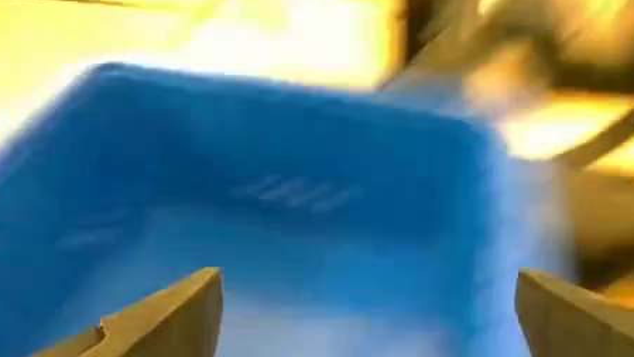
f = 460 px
Tell me how far into the scene the surface at 117,168 sits, measured from the camera. Reply in plain English.
Estimated at 54.3 centimeters.

I'm wondering how far the surface at 23,181 is from the surface at 23,146. Reply in plain English.
They're about 3.9 centimeters apart.

distance from the surface at 458,192 to the surface at 509,196? Reply in plain English.
That's roughly 10.7 centimeters.

